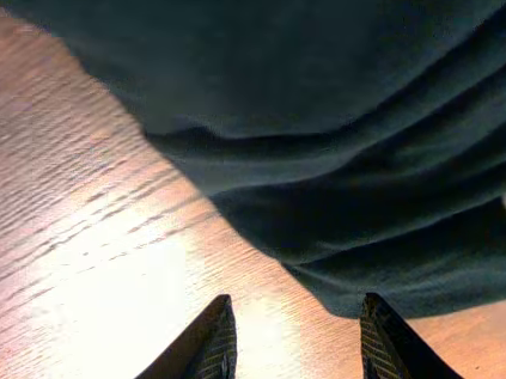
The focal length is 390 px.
### need to line up on the garment @ [360, 93], how much each way
(in millimetres) A rough figure will do. Return JSON. Use signs: + is left and down.
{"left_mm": -14, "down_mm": -51}

### Looking down the gripper's axis, how far ahead of the tips is the garment @ [360, 93], in millimetres? A rough figure will do. Return JSON.
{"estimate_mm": 14}

